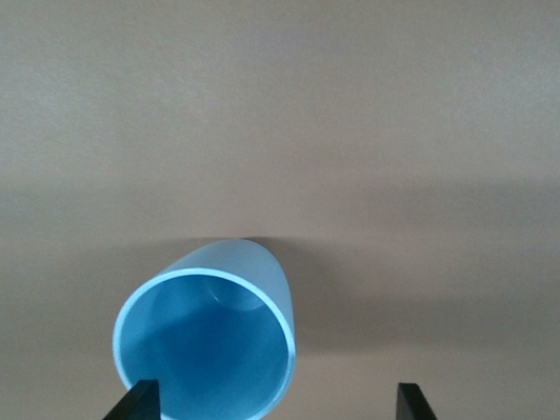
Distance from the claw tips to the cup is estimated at 102 mm.
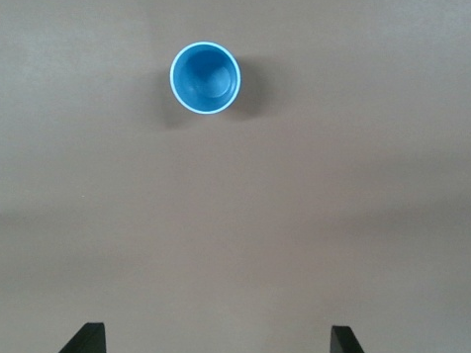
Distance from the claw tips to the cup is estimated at 426 mm.
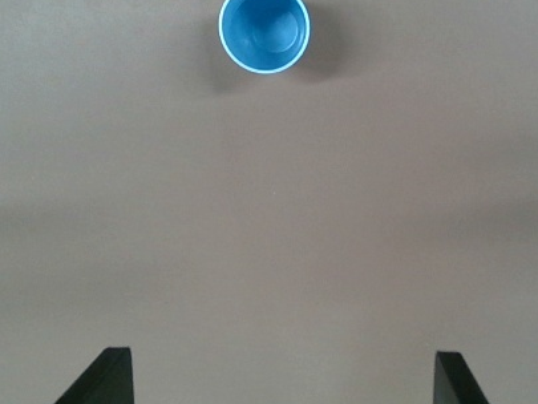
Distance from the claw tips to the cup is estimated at 435 mm.
